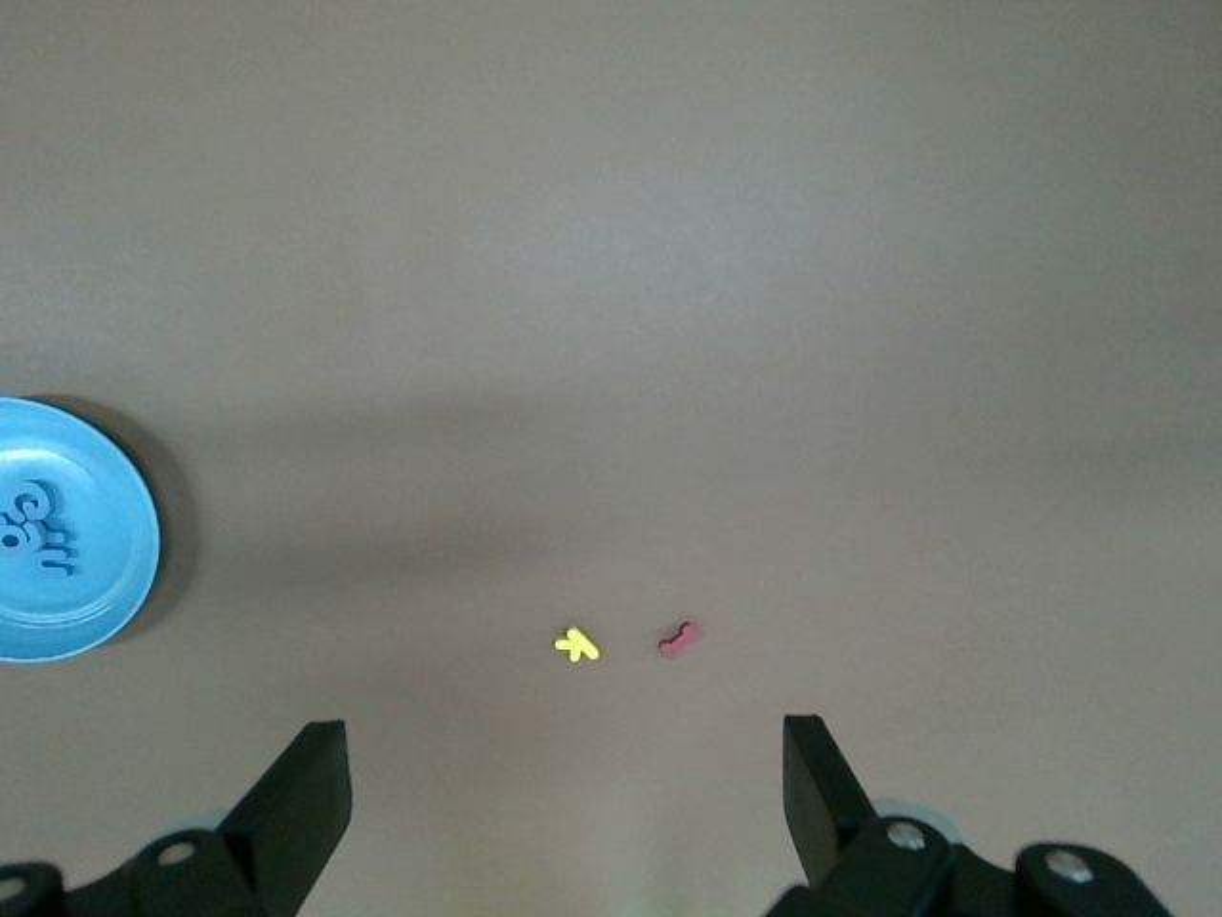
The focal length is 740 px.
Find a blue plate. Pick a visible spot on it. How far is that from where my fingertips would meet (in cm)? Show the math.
Where the fingertips would meet: pixel (566, 730), depth: about 16.4 cm
Blue plate: pixel (79, 514), depth: about 54.8 cm
Forward = object depth - fingertip depth = 54.8 - 16.4 = 38.4 cm
Right of the fingertips: about -39.1 cm
Down from the fingertips: about -2.0 cm
Total distance = sqrt(forward^2 + right^2 + down^2) = sqrt(38.4^2 + (-39.1)^2 + (-2.0)^2) = 54.8 cm
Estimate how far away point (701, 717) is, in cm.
63.7
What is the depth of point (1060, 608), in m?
0.649
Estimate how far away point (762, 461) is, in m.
0.597
